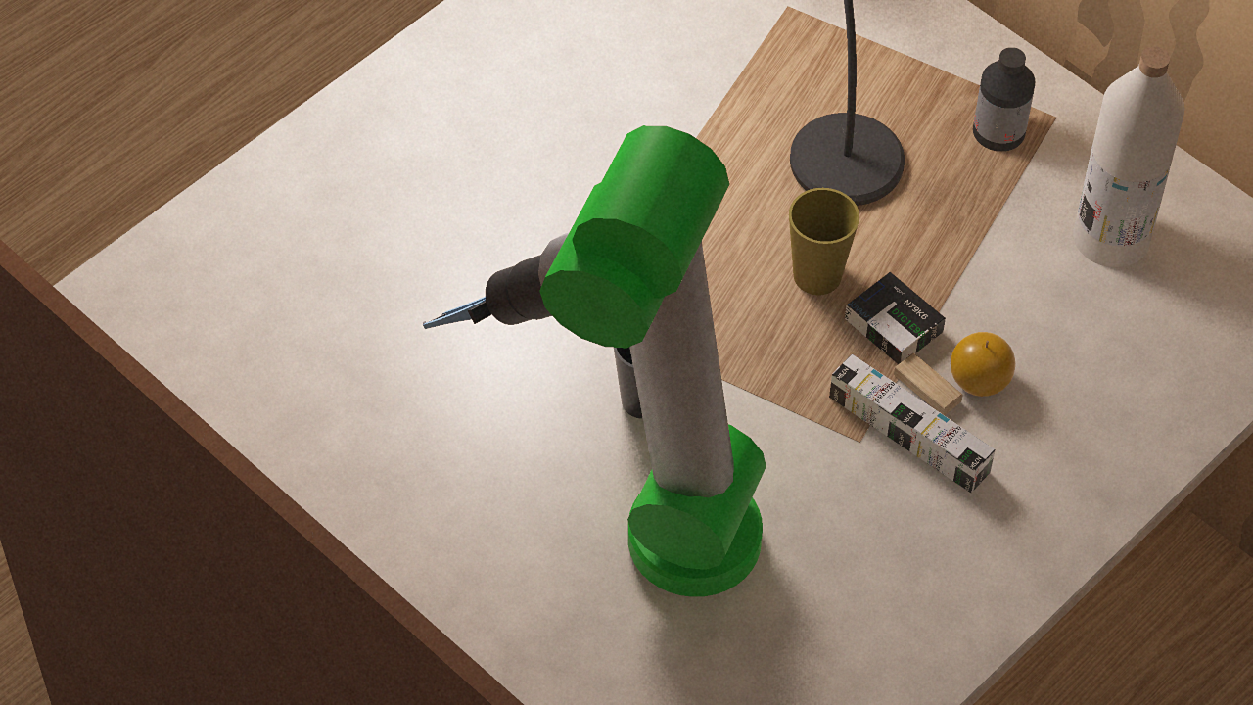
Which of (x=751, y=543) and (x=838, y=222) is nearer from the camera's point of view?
(x=751, y=543)

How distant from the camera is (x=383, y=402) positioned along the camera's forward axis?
3.18 metres

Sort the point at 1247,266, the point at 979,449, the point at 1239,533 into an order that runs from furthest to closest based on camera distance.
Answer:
the point at 1239,533 → the point at 1247,266 → the point at 979,449

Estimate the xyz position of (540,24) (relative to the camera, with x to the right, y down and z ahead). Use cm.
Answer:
(-10.3, -39.4, 350.2)

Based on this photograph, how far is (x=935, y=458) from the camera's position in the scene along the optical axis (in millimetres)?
3126

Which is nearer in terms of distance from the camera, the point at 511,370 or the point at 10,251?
the point at 10,251

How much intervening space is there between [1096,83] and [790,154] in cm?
50.0

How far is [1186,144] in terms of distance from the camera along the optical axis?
11.794 ft

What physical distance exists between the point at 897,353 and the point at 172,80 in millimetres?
1706

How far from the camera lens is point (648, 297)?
265.2cm

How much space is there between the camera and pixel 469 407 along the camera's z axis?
3181 mm

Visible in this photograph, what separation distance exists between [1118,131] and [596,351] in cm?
61.6

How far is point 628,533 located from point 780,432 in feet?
0.74

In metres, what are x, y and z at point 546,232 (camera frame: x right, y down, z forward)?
(-0.091, -0.137, 3.321)

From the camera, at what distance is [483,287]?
3275 millimetres

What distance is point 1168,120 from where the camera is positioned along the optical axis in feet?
10.21

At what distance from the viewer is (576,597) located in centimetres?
304.4
